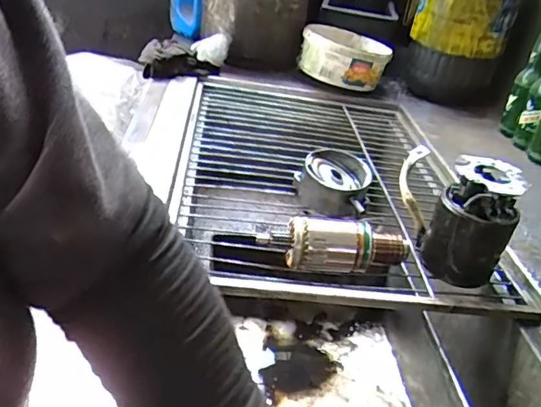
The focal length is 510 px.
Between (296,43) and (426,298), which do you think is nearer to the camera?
(426,298)

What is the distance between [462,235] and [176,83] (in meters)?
0.656

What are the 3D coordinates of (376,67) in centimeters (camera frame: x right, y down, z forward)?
(21.6, -27.5, 103.0)

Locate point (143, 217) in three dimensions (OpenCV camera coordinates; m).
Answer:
(-0.065, 0.007, 0.260)

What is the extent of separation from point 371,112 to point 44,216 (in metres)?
0.926

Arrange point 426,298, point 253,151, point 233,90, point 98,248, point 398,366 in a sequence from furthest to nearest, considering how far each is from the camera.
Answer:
point 233,90, point 253,151, point 398,366, point 426,298, point 98,248

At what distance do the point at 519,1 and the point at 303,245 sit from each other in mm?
732

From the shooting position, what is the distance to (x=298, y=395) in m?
0.655

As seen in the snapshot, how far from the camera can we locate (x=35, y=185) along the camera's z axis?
0.643 ft

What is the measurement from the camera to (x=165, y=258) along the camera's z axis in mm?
266

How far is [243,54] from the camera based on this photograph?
1100mm

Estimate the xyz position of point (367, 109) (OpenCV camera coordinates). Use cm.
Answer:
(20.3, -19.5, 106.1)

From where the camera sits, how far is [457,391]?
535mm

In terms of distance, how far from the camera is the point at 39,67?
0.666 feet

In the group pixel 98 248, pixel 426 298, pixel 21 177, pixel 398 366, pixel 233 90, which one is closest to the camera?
pixel 21 177

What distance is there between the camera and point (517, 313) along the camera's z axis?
569 millimetres

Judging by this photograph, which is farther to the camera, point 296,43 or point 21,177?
point 296,43

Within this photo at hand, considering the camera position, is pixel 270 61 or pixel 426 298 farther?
pixel 270 61

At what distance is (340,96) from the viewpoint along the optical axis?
41.91 inches

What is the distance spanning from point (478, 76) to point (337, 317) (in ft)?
2.004

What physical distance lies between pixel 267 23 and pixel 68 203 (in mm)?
965

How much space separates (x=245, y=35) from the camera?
1093mm
